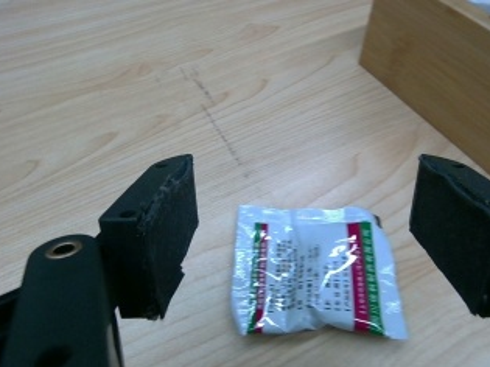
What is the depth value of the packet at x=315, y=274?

16.1 cm.

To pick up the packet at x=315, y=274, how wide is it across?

7.9 cm.

